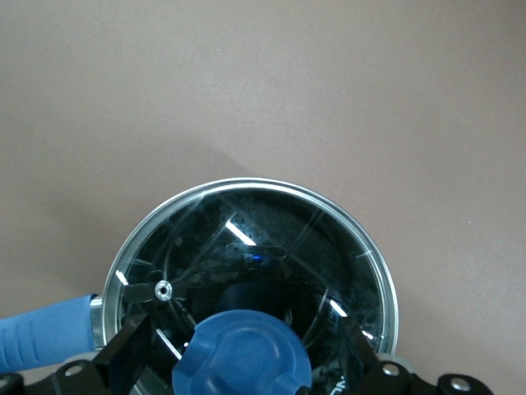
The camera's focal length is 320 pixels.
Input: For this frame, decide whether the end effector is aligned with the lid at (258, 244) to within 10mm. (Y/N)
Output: N
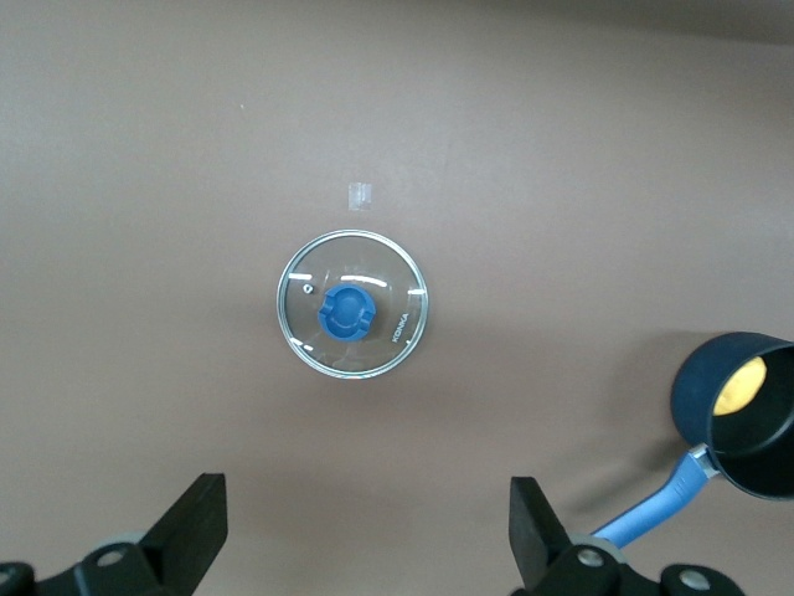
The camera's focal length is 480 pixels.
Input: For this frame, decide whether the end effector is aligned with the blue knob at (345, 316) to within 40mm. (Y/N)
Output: N
